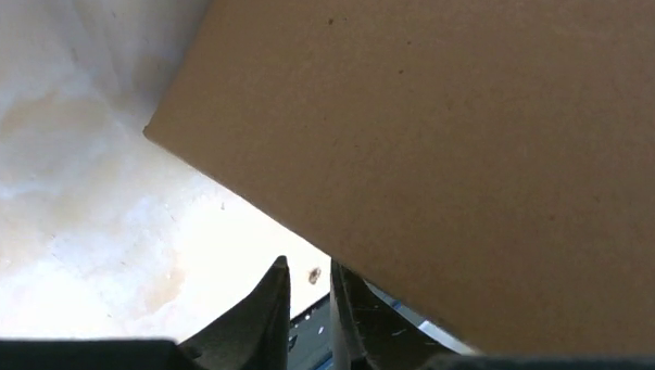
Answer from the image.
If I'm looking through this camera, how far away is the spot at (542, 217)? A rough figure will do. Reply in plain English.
Estimated at 11 centimeters.
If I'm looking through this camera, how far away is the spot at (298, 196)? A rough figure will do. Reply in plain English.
It's about 13 centimeters away.
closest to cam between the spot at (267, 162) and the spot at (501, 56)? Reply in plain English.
The spot at (501, 56) is the nearer one.
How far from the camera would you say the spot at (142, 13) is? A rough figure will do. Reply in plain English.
Roughly 15 centimeters.
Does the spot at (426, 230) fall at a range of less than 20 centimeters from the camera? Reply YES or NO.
YES
